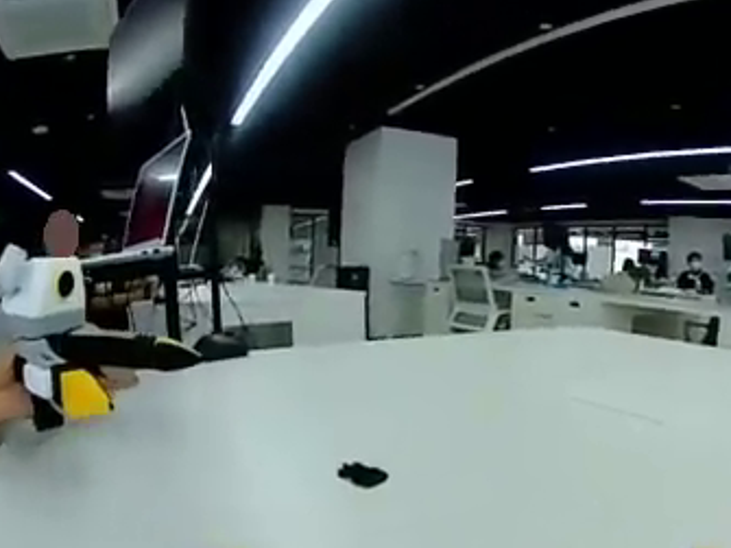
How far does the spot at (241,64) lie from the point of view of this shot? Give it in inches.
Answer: ~153.3 inches
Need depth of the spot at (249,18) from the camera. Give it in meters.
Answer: ~3.105 meters
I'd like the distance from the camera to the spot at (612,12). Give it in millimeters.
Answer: ~2443 millimeters
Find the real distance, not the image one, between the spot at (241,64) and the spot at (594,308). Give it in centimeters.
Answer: ~366.6 centimeters
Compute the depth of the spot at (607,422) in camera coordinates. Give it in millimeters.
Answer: ~359 millimeters
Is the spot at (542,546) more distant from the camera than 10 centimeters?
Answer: yes
